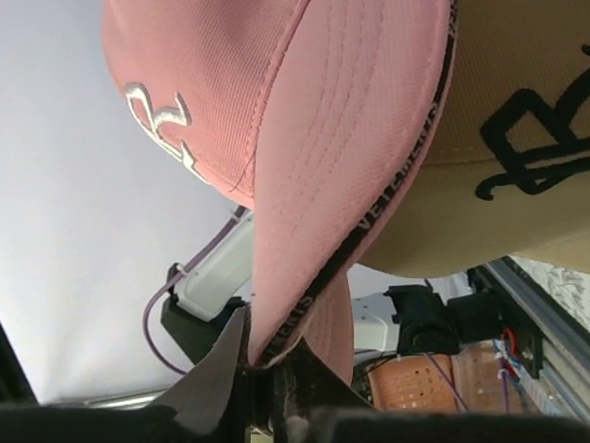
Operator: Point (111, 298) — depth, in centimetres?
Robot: Estimated at 97.8 centimetres.
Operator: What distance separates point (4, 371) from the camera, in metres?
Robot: The depth is 2.513 metres.
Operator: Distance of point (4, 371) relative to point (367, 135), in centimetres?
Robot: About 301.1 centimetres.
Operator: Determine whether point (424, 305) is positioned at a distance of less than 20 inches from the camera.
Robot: no
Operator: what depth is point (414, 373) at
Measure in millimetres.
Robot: Somewhere near 1030 millimetres.
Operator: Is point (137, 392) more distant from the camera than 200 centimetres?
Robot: no
